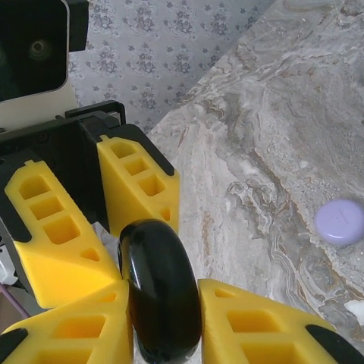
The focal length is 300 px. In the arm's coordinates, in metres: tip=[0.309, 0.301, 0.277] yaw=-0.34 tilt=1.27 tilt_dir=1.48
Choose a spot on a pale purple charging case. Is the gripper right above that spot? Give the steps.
Pale purple charging case: at (341, 221)
Where the gripper would land: (165, 294)
Error right in the picture ≈ 0.043 m
Error up in the picture ≈ 0.133 m
Picture right, in the arm's axes = (cos(yaw), sin(yaw)) = (cos(-0.34), sin(-0.34)) = (0.943, -0.333)
Picture up, in the arm's axes = (-sin(yaw), cos(yaw)) = (0.333, 0.943)
Move = error right × picture right + error up × picture up = 0.043 × (0.943, -0.333) + 0.133 × (0.333, 0.943) = (0.085, 0.111) m
Target = tip + move = (0.309, 0.301) + (0.085, 0.111) = (0.394, 0.412) m
Distance to move = √(0.085² + 0.111²) = 0.140 m
Lined up (within 0.02 m)? 0.140 ≥ 0.02, so no
